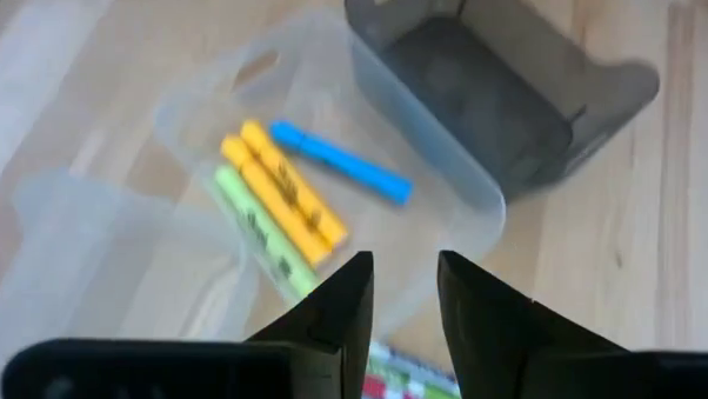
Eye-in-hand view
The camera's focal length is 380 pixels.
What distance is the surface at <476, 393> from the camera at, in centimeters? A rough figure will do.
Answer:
8 centimeters
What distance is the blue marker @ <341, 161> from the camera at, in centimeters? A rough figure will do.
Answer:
30 centimeters
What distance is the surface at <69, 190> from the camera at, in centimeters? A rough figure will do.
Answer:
30 centimeters
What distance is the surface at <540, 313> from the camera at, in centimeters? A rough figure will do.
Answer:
7 centimeters
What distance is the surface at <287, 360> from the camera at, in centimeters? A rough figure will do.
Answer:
3 centimeters
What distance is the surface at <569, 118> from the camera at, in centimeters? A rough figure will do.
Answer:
32 centimeters
